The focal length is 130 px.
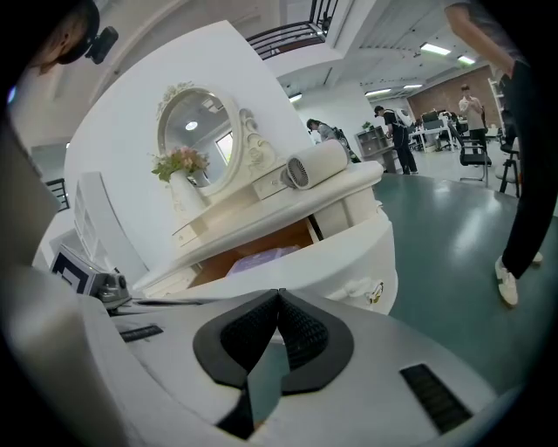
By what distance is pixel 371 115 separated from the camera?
2.446 meters

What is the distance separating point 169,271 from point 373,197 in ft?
1.740

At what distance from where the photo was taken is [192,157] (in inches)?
22.05

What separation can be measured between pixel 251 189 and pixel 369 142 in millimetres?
3758

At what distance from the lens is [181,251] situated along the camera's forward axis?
610mm

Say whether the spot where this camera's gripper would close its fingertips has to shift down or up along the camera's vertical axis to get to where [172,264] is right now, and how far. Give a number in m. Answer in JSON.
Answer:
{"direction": "down", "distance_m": 0.063}

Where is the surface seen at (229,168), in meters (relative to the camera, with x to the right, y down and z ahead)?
(-0.231, -0.254, 0.566)

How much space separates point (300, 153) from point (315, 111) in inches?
144.77

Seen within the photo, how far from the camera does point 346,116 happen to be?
101.46 inches

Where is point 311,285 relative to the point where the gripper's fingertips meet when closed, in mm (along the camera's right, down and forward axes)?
(36, 2, 2)

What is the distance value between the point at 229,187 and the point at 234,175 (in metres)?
0.065

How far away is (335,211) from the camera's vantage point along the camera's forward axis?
0.240 meters

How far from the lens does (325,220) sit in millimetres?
251

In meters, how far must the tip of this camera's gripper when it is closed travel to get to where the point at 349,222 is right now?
0.205

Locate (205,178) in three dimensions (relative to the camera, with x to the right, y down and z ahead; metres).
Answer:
(-0.428, -0.255, 0.683)

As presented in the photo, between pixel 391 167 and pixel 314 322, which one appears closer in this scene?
pixel 314 322

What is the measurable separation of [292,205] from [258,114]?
0.547 m

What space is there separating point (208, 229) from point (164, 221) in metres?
0.394

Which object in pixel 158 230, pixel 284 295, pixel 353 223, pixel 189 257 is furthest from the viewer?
pixel 158 230

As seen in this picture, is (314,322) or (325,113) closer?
(314,322)

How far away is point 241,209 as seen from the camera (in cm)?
60.0

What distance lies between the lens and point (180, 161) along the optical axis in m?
0.488

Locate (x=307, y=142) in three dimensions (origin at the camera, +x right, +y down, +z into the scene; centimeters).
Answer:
(13.0, -37.1, 55.1)

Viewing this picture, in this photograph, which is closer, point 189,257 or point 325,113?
point 189,257

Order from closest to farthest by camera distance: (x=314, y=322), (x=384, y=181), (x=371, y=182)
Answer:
(x=314, y=322) → (x=371, y=182) → (x=384, y=181)

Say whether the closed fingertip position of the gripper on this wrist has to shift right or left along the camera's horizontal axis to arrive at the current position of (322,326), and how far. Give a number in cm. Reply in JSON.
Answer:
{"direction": "right", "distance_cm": 2.9}

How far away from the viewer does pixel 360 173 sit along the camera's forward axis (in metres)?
0.188
